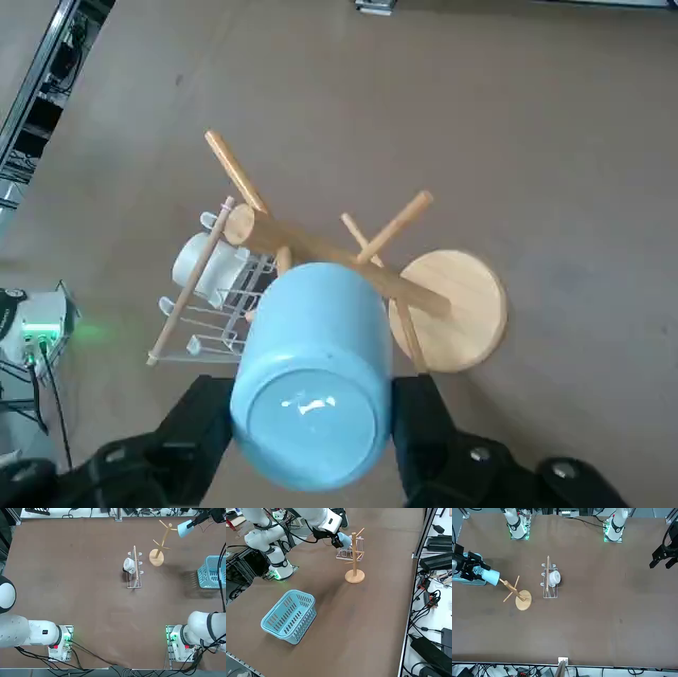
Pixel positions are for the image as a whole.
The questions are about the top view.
From the camera, the surface at (x=358, y=40) is more distant than the blue IKEA cup at pixel (x=313, y=376) by 0.59 m.
The camera sees the surface at (x=330, y=390) at a depth of 0.12 m.
Measured from the camera, the surface at (x=22, y=43) is 2.21 m away.
The camera sees the surface at (x=23, y=126) at a depth of 2.40 m.
